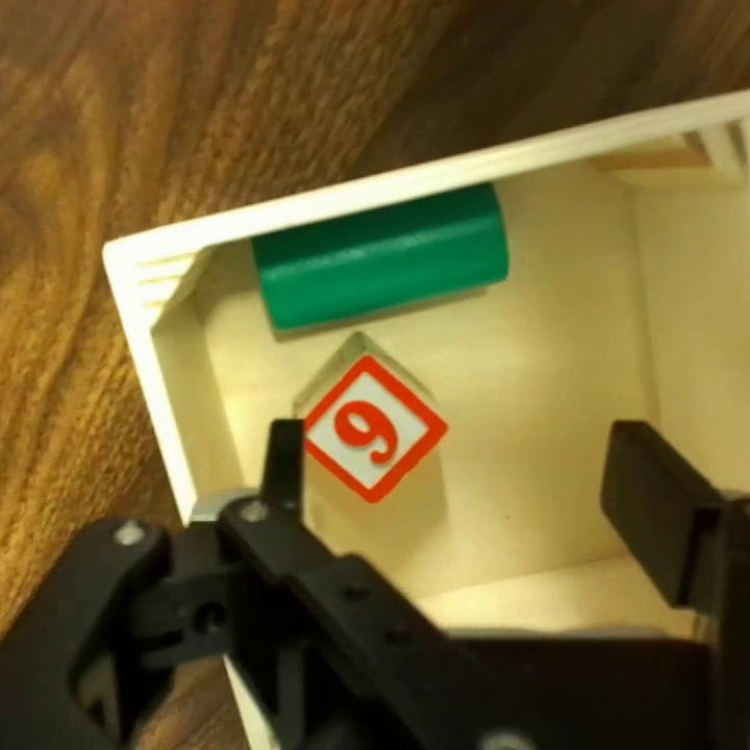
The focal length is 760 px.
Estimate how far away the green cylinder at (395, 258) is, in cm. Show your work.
Actual size ≈ 6.1 cm
Opposite edges: (260, 290), (506, 232)
Apparent size = √((506 - 260)² + (290 - 232)²) = 253 px
Distance = focal length × actual size / apparent size = 760 × 6.1 / 253 = 18.3 cm
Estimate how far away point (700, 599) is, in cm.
12.8
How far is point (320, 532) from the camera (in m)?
0.234
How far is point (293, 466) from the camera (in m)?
0.138
